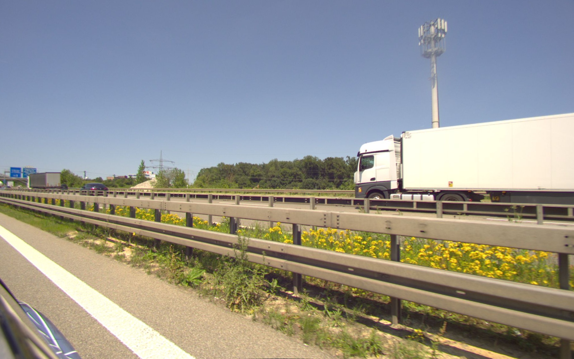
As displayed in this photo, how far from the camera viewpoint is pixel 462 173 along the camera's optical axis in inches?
536

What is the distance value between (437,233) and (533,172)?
12560 mm

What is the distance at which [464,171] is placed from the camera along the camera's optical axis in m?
13.5

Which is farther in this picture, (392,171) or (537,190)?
(392,171)

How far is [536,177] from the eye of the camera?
11768 mm

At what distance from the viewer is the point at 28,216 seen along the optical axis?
14.1 meters

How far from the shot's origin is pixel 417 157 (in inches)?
581

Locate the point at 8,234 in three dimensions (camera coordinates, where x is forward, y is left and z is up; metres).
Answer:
(9.21, 8.46, -1.67)

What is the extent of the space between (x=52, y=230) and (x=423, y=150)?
1546 centimetres

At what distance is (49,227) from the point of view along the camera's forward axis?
10.3m

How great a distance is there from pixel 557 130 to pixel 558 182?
1.95 m

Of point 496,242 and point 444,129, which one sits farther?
point 444,129

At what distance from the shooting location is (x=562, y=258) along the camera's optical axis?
221 centimetres

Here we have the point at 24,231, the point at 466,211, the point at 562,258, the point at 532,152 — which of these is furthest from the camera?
the point at 532,152

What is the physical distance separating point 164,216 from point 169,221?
0.73ft

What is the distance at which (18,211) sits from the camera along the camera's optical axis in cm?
1561

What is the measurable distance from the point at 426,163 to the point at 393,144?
1.96 metres

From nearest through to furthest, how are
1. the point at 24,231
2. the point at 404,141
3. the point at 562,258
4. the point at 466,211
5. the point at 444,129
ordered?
the point at 562,258, the point at 466,211, the point at 24,231, the point at 444,129, the point at 404,141

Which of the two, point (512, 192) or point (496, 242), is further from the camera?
point (512, 192)

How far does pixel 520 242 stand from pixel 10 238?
473 inches

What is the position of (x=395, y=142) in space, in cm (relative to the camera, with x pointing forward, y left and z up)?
(1565, -593, 182)

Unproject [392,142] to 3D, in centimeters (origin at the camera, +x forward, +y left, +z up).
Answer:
(1592, -585, 184)

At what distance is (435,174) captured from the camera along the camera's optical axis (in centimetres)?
1468
